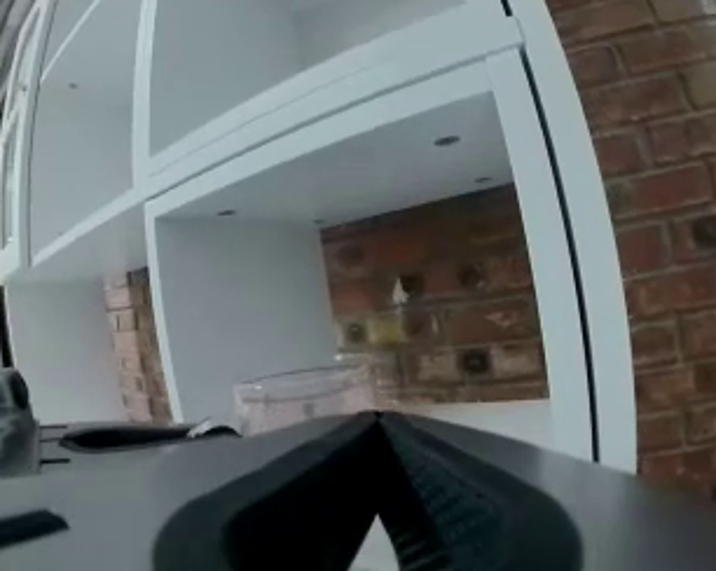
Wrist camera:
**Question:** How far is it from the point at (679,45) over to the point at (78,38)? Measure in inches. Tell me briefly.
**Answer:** Straight line: 33.4 inches.

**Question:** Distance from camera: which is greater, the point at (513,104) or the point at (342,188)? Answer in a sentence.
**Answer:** The point at (342,188) is the more distant one.

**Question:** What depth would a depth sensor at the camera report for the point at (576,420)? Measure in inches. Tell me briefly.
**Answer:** Looks like 5.0 inches.

